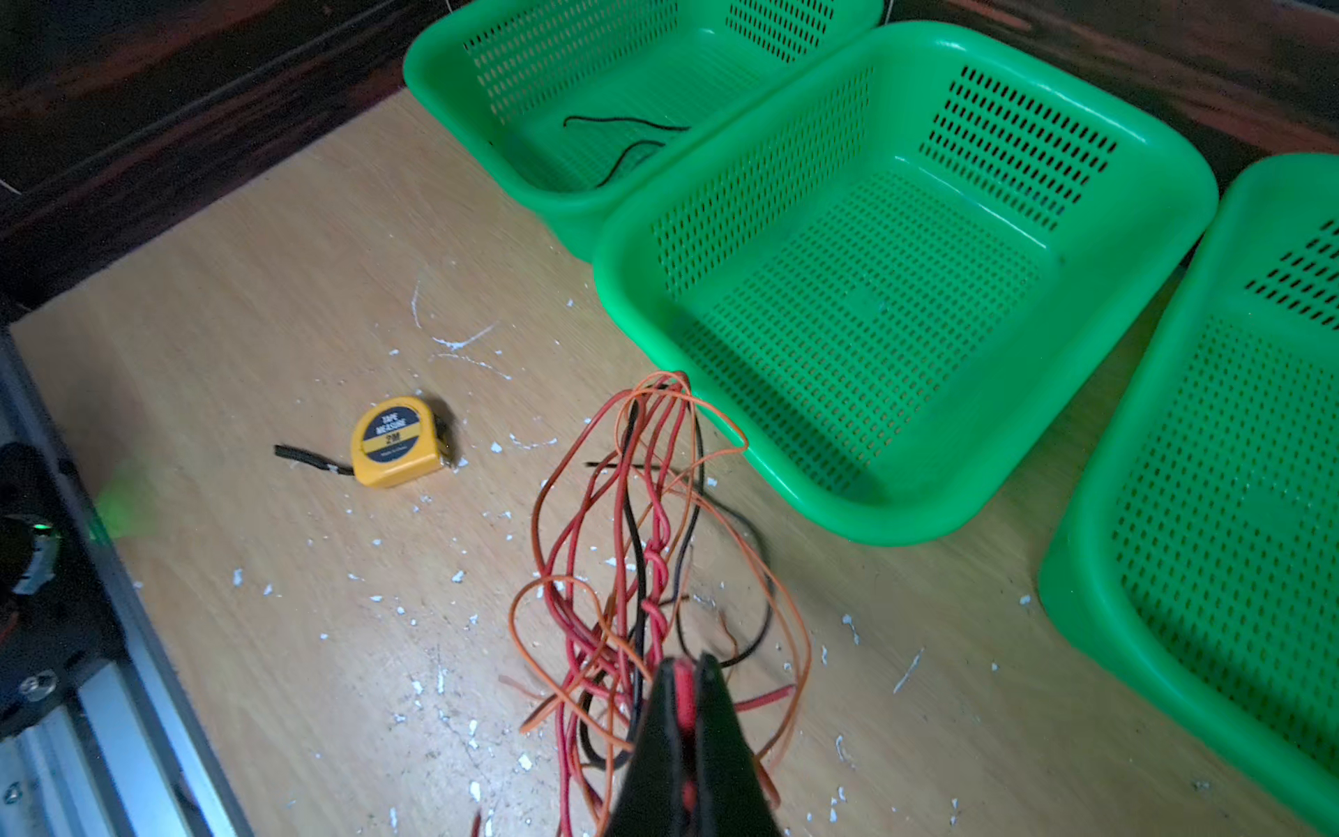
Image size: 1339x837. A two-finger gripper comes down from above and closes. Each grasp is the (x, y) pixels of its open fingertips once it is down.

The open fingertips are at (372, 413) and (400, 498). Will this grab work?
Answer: Yes

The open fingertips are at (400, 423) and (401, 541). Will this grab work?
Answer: No

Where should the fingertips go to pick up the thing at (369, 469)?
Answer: [[346, 473], [466, 432]]

